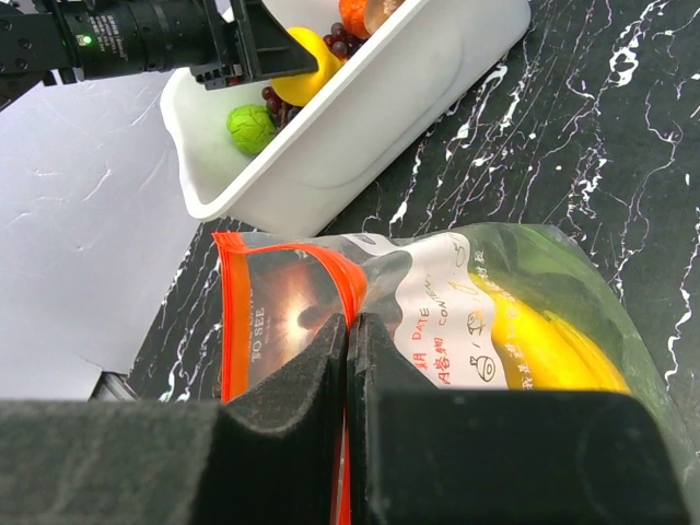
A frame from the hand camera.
<question>Along the viewing direction, how far away is the spot at (x=136, y=104)?</question>
<answer>28.0 in from the camera.</answer>
<question>Along the viewing direction, how far away is the spot at (x=140, y=378)?</question>
<answer>28.1 in from the camera.</answer>
<question>Along the viewing direction, how far away is the spot at (x=518, y=131)?</question>
<answer>18.1 in from the camera.</answer>
<question>Along the viewing direction, how far away is the spot at (x=685, y=207)?</question>
<answer>13.5 in from the camera.</answer>
<question>Along the viewing direction, how far away is the spot at (x=350, y=211)?</question>
<answer>22.3 in from the camera.</answer>
